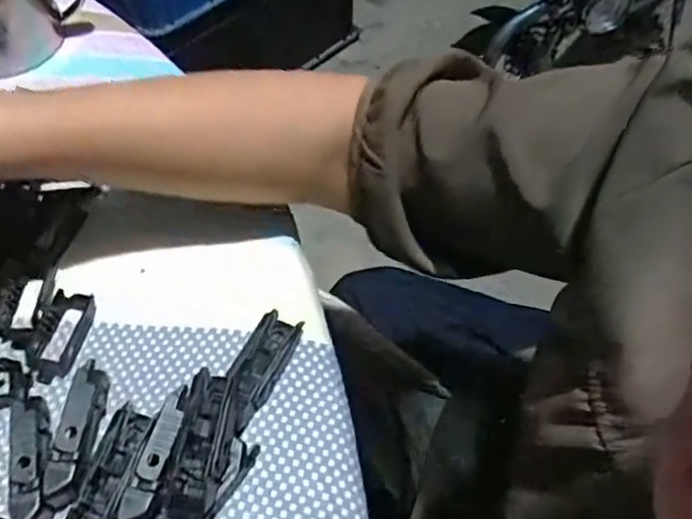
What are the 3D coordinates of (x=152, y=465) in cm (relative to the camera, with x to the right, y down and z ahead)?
(-8.7, 9.3, 28.1)

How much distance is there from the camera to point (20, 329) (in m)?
0.336

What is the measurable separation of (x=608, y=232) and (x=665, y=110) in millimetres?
47

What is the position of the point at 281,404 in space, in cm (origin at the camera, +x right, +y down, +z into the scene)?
(-3.3, 7.4, 32.0)

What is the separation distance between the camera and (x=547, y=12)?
108.1 centimetres

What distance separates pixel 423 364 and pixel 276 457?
11.57 inches

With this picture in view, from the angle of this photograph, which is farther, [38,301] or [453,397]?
[453,397]

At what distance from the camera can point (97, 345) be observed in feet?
1.101

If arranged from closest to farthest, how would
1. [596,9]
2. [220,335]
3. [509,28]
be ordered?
[220,335] < [596,9] < [509,28]

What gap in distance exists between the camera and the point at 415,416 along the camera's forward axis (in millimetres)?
595

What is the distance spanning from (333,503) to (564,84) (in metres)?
0.221

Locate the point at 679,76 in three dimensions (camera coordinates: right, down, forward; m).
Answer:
(0.117, -0.064, 0.228)

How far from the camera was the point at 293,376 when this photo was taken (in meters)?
0.328

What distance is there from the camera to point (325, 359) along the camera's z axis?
335mm

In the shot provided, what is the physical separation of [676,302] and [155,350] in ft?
0.805

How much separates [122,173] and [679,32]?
1932 millimetres

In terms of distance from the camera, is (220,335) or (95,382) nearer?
(95,382)

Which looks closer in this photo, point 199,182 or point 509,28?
point 199,182

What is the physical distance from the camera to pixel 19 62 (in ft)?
1.485

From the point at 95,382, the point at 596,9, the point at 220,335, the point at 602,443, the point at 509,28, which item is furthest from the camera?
the point at 509,28

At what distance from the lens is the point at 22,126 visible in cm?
28.1

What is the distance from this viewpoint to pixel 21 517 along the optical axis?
27.2 centimetres
